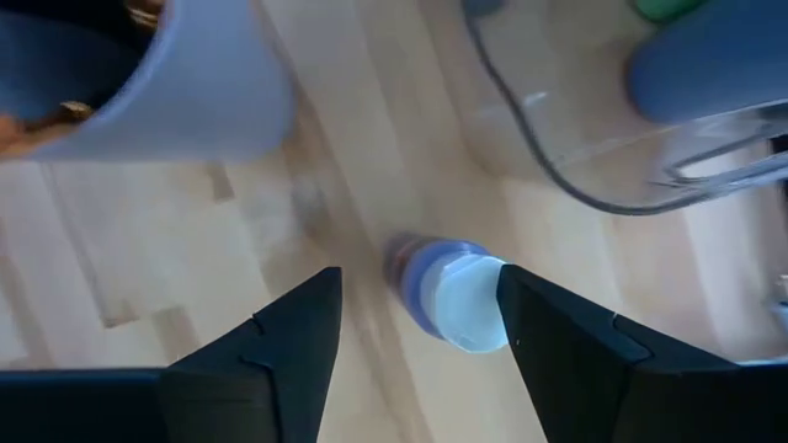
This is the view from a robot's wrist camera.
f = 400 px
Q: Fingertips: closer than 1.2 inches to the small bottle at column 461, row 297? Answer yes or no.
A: yes
